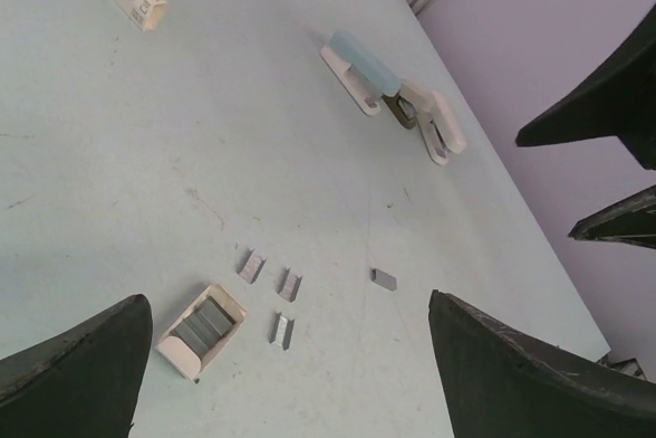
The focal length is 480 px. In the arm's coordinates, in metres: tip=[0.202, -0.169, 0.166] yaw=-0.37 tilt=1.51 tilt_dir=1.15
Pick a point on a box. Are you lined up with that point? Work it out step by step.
Box: at (148, 7)
Spot straight below the gripper: (120, 424)
Error right in the image ≈ -0.052 m (measured in the arm's xy plane; from this camera angle, the point appears right of the landing spot)
Error up in the image ≈ 0.330 m
Image right, in the arm's axes = (cos(yaw), sin(yaw)) = (cos(-0.37), sin(-0.37)) = (0.932, -0.362)
Image up, in the arm's axes = (-sin(yaw), cos(yaw)) = (0.362, 0.932)
Move = error right · image right + error up · image up = -0.052 · (0.932, -0.362) + 0.330 · (0.362, 0.932) = (0.071, 0.326) m
Target = tip + move = (0.202, -0.169) + (0.071, 0.326) = (0.273, 0.157) m
Distance to move = √(0.071² + 0.326²) = 0.334 m
Lined up (within 0.02 m)? 0.334 ≥ 0.02, so no
